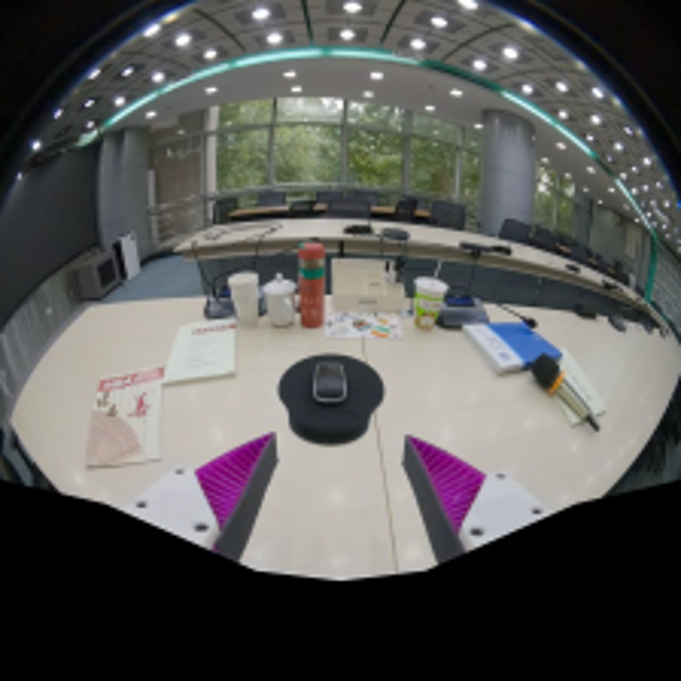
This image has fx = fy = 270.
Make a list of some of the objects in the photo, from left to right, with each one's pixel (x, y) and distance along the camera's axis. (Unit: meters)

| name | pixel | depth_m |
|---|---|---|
| white notepad | [199, 351] | 0.598 |
| black microphone | [214, 308] | 0.763 |
| white lidded mug | [244, 287] | 0.639 |
| white lidded mug | [278, 293] | 0.657 |
| black mouse pad | [308, 421] | 0.448 |
| red bottle | [311, 256] | 0.620 |
| colorful sticker sheet | [387, 326] | 0.741 |
| white paper cup | [430, 293] | 0.653 |
| blue folder | [521, 338] | 0.663 |

